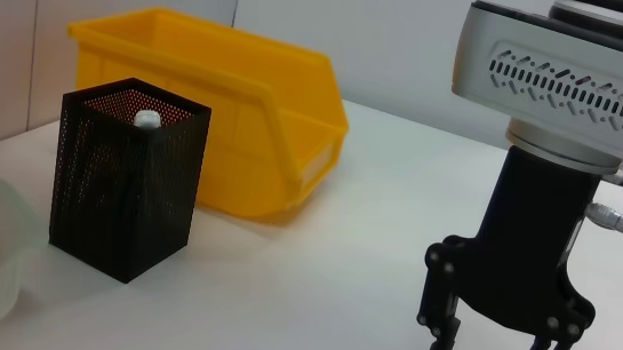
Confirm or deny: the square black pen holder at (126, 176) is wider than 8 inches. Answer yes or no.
no

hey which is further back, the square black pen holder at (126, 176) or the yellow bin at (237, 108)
the yellow bin

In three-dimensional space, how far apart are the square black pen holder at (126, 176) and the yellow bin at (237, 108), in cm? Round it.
12 centimetres

